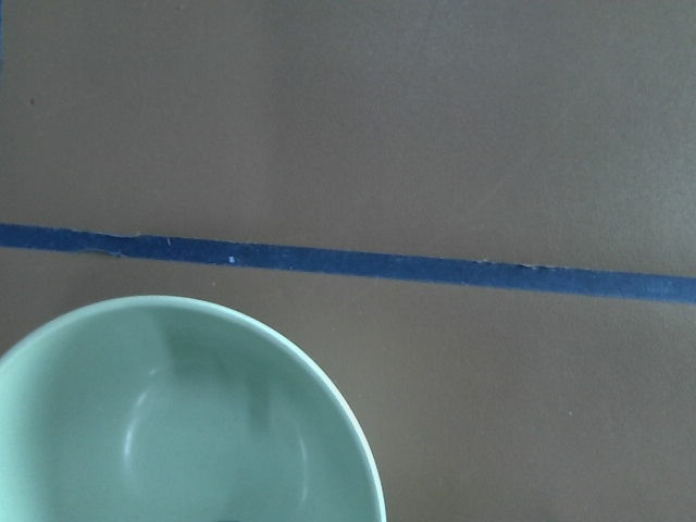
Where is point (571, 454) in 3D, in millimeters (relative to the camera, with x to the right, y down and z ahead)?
(85, 74, 192)

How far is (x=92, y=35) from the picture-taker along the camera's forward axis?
210 mm

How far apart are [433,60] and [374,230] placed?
0.072 metres

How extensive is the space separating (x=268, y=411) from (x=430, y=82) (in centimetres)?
14.4

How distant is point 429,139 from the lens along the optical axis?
200mm

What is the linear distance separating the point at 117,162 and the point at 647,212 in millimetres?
212

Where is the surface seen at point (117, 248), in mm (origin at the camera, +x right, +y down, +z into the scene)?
(-95, -4, 206)

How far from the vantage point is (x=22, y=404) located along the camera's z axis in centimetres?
17.3

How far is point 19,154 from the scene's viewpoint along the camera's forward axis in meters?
0.210

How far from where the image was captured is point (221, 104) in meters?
0.206

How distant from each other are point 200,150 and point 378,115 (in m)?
0.074

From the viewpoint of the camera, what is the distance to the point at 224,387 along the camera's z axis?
0.192 meters

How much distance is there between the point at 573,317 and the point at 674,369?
1.66 inches

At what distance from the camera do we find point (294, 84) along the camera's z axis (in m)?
0.204

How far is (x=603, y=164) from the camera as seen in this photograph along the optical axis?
195 mm

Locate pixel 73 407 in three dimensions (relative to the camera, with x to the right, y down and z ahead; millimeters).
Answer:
(-100, 53, 181)

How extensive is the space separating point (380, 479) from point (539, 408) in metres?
0.068

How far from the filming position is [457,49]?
20.0cm
